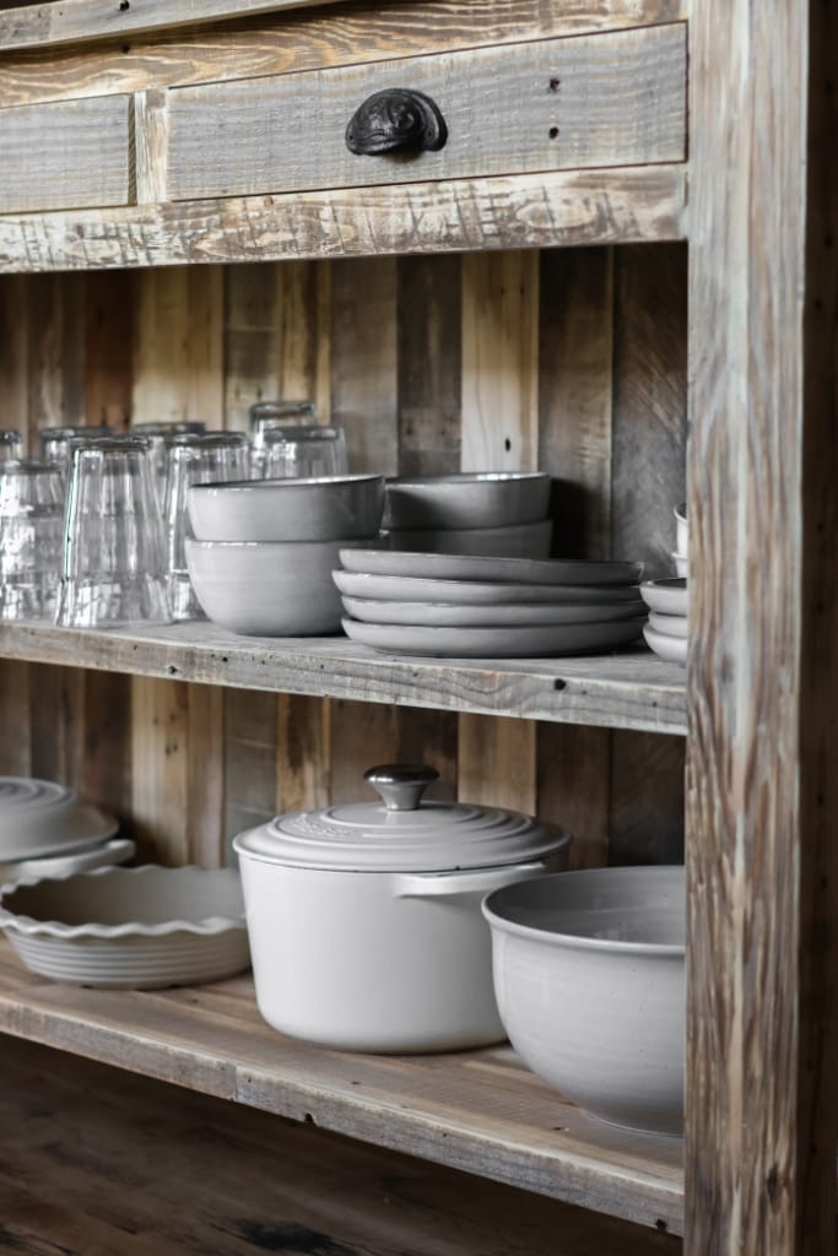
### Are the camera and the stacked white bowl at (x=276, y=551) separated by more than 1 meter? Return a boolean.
true

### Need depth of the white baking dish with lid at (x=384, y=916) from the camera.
That's 2.08 meters.

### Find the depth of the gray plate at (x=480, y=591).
I'd estimate 1.95 meters.

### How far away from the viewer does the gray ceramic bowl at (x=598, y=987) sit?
I'd say 1.90 meters.

